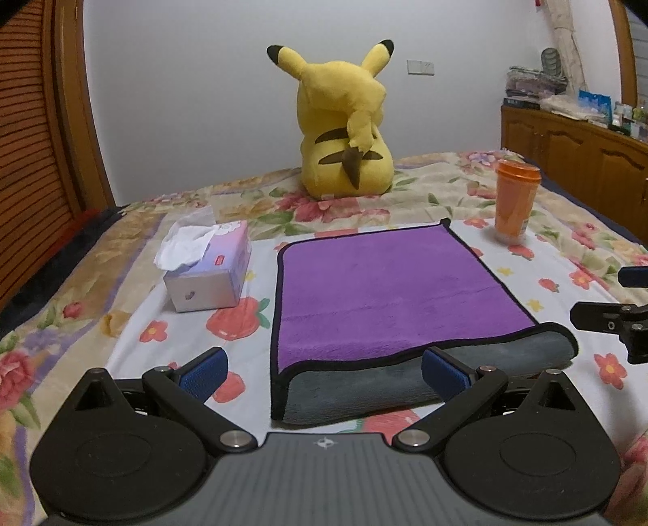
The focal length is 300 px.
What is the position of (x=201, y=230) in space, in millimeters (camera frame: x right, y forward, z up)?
(-185, 411, 72)

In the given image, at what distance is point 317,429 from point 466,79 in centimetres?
199.8

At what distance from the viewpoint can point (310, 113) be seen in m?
0.653

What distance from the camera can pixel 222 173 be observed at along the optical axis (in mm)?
1597

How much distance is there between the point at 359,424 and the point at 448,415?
17.4 centimetres

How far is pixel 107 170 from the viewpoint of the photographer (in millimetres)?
1428

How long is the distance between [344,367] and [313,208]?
465 mm

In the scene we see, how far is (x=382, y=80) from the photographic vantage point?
1411 mm

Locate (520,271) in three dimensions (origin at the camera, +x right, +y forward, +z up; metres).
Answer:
(0.284, 0.379, 0.012)

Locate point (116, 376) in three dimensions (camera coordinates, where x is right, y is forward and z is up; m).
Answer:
(-0.235, 0.264, -0.108)

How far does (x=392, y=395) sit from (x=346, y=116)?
61.2 cm

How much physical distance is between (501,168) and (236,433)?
0.502 m

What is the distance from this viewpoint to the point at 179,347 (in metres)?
0.308

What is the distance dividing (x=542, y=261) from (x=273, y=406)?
1.463 ft

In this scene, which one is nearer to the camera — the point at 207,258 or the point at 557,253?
the point at 207,258

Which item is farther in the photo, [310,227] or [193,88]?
[193,88]

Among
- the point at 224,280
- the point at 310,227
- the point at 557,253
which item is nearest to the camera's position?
the point at 224,280

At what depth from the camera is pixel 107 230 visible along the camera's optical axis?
62.8 cm

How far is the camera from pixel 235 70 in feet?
4.189

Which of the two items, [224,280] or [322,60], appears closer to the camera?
[224,280]

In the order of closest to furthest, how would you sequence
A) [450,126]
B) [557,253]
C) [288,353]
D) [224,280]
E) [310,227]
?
[288,353], [224,280], [557,253], [310,227], [450,126]

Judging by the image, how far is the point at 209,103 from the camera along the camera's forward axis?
135.7 centimetres

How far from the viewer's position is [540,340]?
0.240 m
